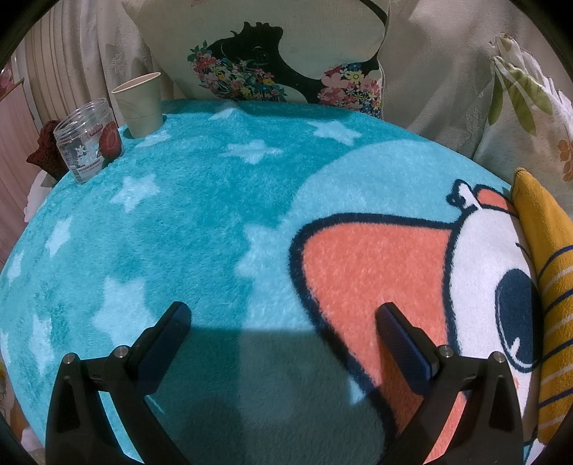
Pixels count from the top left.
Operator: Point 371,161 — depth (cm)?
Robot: 18.6 centimeters.
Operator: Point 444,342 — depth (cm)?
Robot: 9.1 centimeters.
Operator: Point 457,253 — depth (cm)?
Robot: 12.5 centimeters.
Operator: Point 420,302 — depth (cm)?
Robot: 10.7 centimeters.
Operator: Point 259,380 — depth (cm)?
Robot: 8.8 centimeters.
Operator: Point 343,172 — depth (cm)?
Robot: 17.4 centimeters.
